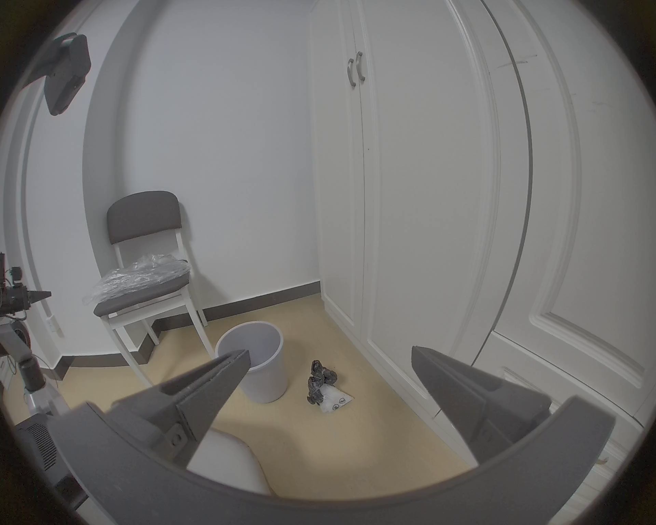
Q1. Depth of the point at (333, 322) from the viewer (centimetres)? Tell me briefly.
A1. Close to 95.6 cm.

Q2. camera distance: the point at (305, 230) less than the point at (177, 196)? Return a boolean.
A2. false

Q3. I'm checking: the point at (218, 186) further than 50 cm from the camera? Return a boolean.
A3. true

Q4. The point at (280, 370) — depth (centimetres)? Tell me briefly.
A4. 51.3 cm from the camera.

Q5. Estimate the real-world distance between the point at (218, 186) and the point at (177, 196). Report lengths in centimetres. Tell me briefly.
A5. About 22.3 cm apart.

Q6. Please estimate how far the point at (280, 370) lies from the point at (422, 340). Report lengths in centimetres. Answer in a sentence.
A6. I'd say 44.1 cm.

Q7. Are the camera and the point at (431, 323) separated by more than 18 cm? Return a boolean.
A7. true

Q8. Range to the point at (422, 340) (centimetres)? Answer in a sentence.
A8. The camera is 39.7 cm from the point at (422, 340).

